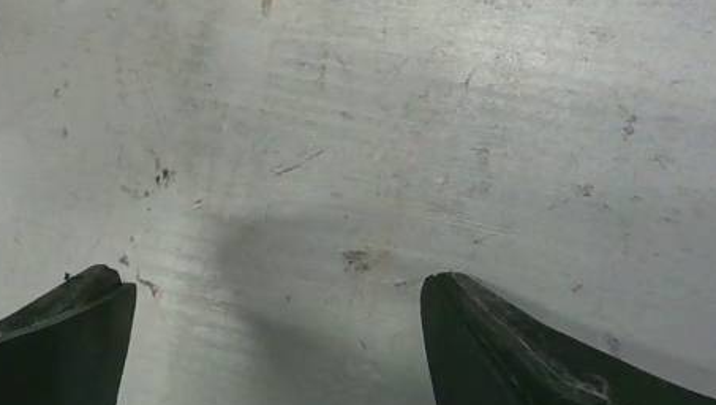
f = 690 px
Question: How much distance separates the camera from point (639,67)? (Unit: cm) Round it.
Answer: Depth: 14 centimeters.

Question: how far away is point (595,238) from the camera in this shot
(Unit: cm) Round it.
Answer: About 15 centimeters.

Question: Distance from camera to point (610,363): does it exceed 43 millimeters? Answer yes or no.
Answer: Yes

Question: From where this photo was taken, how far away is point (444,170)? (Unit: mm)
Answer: That's 153 millimeters.

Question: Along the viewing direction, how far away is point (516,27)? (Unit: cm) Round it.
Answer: Close to 15 centimeters.

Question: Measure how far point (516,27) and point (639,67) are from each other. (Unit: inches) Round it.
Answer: 1 inch or so.

